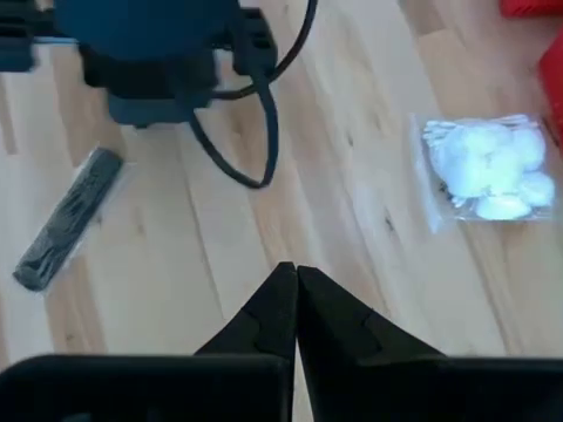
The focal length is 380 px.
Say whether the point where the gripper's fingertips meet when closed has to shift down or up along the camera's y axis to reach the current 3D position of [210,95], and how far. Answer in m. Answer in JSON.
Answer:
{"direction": "up", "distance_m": 0.082}

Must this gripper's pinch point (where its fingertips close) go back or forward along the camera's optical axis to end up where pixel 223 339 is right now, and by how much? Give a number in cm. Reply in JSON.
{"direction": "back", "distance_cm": 4.7}

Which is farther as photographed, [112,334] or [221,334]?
[112,334]

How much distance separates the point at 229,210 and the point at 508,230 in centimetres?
22.3

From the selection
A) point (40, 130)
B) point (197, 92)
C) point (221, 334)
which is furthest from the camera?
point (40, 130)

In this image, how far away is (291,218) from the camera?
305 mm

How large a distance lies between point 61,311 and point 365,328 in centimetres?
29.3

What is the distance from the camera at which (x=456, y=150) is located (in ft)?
0.975

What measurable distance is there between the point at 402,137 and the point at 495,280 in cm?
13.4

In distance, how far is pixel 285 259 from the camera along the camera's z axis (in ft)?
0.984

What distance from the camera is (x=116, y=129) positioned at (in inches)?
12.29

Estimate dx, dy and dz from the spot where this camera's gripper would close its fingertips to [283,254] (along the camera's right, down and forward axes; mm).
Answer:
(-3, 16, 191)

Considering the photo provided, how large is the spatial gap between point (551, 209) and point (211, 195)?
27.4 centimetres

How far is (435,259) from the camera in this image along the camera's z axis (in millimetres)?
305

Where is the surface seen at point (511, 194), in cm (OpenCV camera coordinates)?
(17.0, -1.3, 29.0)

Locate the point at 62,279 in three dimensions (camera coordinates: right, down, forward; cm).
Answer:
(-17.3, 5.4, 29.0)

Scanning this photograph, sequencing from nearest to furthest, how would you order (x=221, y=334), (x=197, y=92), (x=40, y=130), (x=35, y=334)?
(x=221, y=334), (x=197, y=92), (x=35, y=334), (x=40, y=130)

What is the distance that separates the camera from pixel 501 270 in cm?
30.5

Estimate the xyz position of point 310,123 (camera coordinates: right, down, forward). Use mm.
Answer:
(24, -73, 320)

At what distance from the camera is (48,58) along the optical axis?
0.321 meters

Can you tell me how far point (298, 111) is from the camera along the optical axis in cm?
32.1

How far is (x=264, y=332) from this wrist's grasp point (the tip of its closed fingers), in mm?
45

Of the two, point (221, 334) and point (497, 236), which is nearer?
point (221, 334)

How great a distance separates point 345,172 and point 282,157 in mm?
53

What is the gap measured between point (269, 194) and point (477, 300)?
182 mm

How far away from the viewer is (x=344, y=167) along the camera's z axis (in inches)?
12.38

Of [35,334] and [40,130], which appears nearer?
[35,334]
